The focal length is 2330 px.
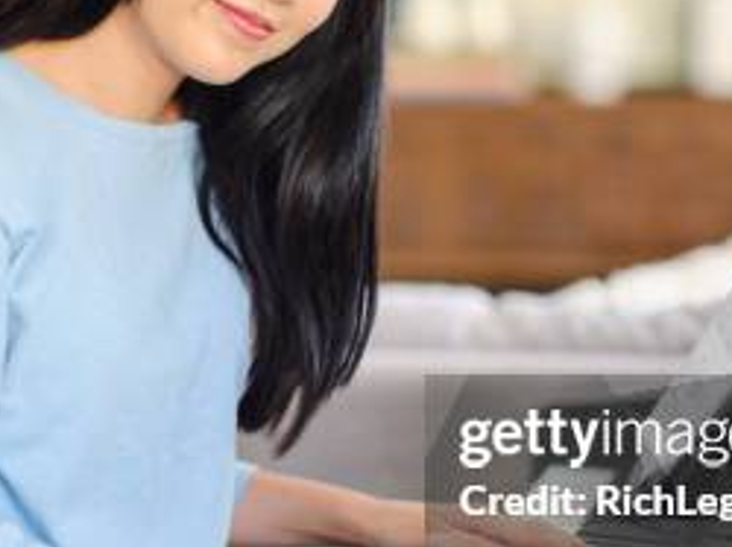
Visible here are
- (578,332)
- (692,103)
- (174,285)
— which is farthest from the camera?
(692,103)

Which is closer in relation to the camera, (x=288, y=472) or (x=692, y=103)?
(x=288, y=472)

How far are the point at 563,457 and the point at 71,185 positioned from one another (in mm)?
422

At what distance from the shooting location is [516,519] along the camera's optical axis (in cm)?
152

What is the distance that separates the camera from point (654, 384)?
173 centimetres

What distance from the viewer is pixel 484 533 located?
5.06 feet

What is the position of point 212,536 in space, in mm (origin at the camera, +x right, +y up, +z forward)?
(-98, -168, 1483)

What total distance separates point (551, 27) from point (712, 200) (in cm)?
64

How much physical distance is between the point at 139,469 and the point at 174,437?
4 cm

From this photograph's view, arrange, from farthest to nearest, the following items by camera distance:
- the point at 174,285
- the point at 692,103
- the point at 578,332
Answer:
the point at 692,103 > the point at 578,332 > the point at 174,285

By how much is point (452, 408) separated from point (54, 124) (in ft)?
1.67

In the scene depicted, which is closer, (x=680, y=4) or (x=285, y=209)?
(x=285, y=209)

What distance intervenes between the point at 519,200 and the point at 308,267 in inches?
141

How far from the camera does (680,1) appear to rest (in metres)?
5.43

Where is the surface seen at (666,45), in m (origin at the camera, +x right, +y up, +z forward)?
(0.70, 0.53, 5.45)

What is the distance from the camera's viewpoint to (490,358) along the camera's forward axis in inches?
73.7

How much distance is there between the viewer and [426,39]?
527 centimetres

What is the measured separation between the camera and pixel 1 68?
1402 millimetres

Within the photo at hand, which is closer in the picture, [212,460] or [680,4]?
[212,460]

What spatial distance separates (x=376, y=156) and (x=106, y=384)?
0.99ft

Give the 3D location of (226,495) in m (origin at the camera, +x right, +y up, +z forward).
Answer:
(-0.09, -0.14, 1.50)

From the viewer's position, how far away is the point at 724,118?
5.05 m

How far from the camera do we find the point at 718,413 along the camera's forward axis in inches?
52.1
